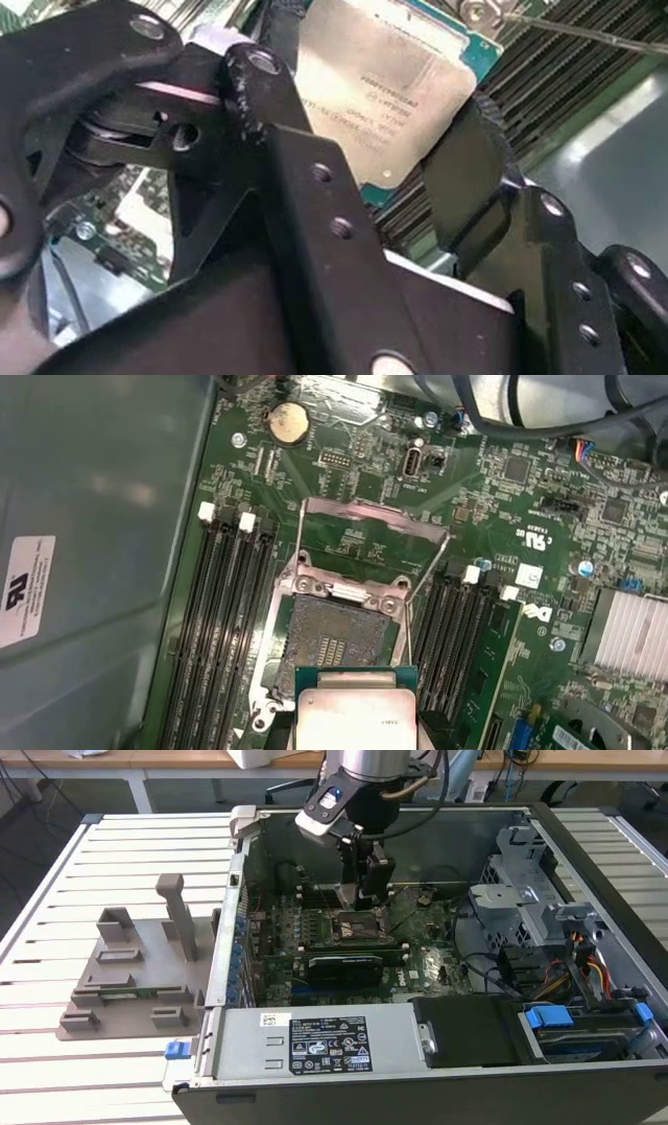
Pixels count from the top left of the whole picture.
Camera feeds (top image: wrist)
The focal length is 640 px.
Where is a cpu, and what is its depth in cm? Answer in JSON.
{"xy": [387, 89], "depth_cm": 14.5}
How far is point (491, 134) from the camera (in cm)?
14.1
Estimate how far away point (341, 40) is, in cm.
14.1
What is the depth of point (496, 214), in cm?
12.6
